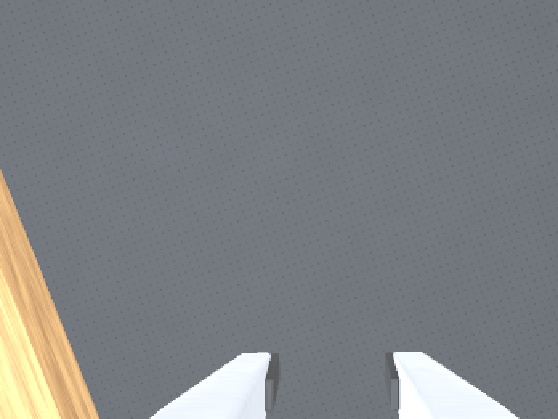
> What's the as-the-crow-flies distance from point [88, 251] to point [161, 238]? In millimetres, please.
Around 94 mm, point to point.
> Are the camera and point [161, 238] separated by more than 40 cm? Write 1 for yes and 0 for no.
1
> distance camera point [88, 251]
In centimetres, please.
Estimated at 97.1 cm.
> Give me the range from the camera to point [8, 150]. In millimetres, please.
964 mm.
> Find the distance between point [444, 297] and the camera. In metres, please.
That's 0.938 m.
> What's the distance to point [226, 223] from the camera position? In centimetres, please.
That's 95.1 cm.
